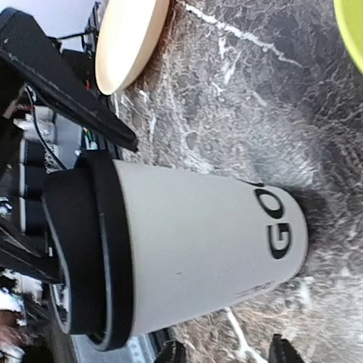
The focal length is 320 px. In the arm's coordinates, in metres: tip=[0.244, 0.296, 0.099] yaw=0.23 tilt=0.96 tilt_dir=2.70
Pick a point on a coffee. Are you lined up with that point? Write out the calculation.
Coffee: pixel (198, 246)
Going straight down, the gripper lands at: (354, 299)
Error right in the picture ~ -0.027 m
Error up in the picture ~ 0.033 m
Picture right, in the arm's axes = (cos(yaw), sin(yaw)) = (cos(0.23), sin(0.23)) = (0.974, 0.228)
Picture up, in the arm's axes = (-sin(yaw), cos(yaw)) = (-0.228, 0.974)
Move = error right * picture right + error up * picture up = -0.027 * (0.974, 0.228) + 0.033 * (-0.228, 0.974) = (-0.034, 0.026) m
Target = tip + move = (0.244, 0.296) + (-0.034, 0.026) = (0.210, 0.322) m
Distance to move = sqrt((-0.034)**2 + 0.026**2) = 0.043 m
Lined up (within 0.02 m)? 0.043 >= 0.02, so no
